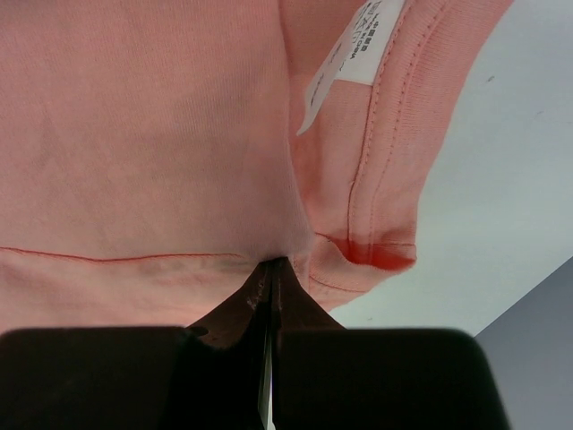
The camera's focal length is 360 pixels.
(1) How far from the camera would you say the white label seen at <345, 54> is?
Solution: About 102 mm
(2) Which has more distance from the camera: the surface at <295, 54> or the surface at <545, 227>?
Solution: The surface at <545, 227>
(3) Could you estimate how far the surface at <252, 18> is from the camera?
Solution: About 92 mm
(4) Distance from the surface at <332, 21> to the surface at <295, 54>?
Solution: About 13 mm
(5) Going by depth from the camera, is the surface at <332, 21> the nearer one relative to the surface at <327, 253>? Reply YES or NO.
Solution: YES
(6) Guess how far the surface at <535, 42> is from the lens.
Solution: About 108 mm
